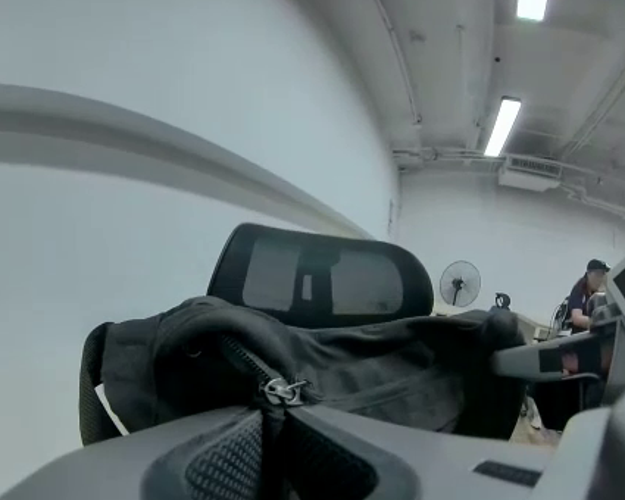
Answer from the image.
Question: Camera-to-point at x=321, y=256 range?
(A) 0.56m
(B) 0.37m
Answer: (B)

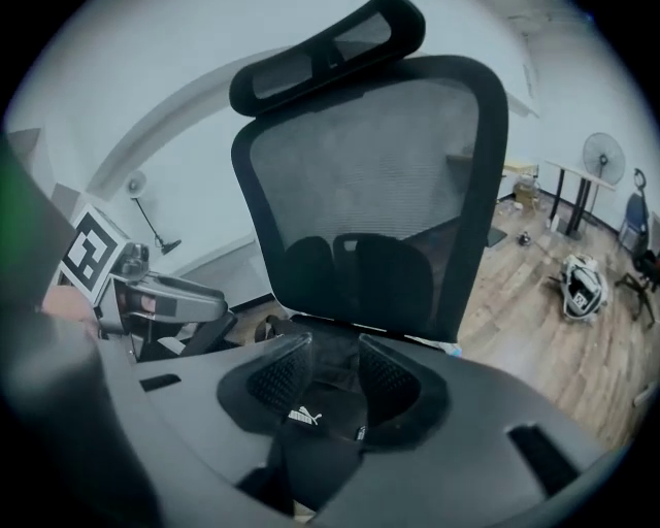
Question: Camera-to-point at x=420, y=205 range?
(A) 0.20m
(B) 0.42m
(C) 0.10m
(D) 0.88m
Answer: (A)

